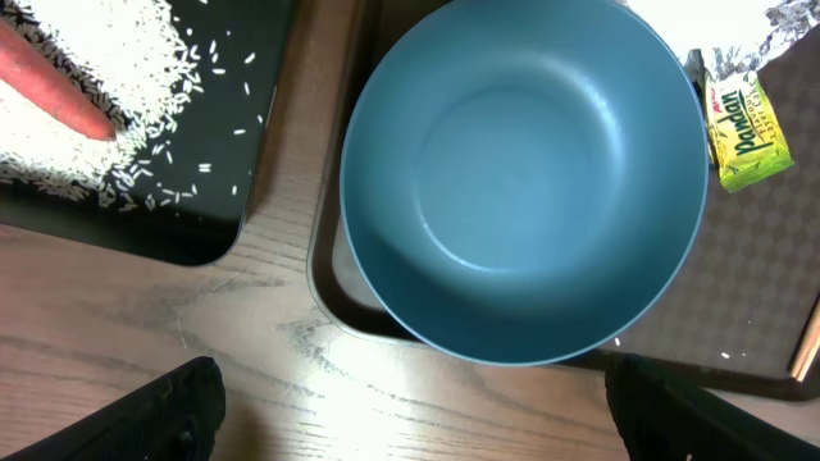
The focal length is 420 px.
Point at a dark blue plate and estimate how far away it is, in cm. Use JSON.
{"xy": [525, 179], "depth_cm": 26.5}
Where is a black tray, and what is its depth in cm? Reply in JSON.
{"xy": [210, 219], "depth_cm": 25.0}
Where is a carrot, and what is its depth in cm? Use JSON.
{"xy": [53, 83], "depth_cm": 21.2}
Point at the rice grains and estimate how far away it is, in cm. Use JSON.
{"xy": [74, 151], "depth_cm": 23.4}
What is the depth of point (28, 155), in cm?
23.2
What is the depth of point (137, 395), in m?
0.075
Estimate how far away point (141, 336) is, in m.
0.262
